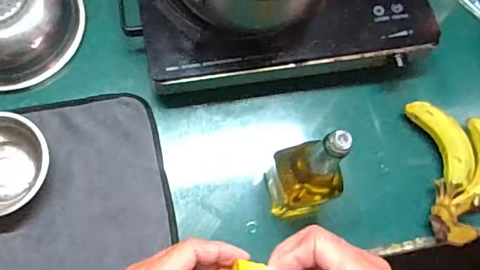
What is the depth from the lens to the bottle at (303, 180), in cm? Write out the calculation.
Opposite edges: (349, 132), (273, 214)
Physical size across the line of sight ≈ 12.4 cm
Apparent size = √((349 − 273)² + (214 − 132)²) = 112 px
Focal length ≈ 480 px
Depth = focal length × physical size / apparent size = 480 × 12.4 / 112 = 53.1 cm
